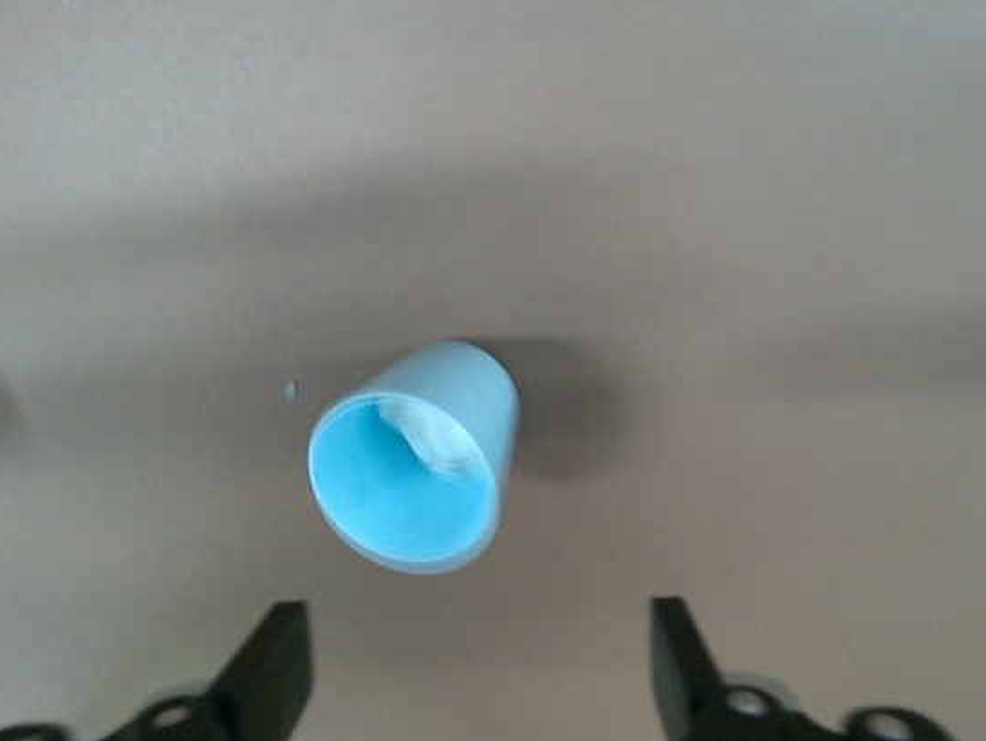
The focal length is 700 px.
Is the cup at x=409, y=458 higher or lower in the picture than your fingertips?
higher
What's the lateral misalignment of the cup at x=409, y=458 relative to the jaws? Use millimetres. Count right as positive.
-41
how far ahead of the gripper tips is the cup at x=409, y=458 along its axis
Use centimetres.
14.9
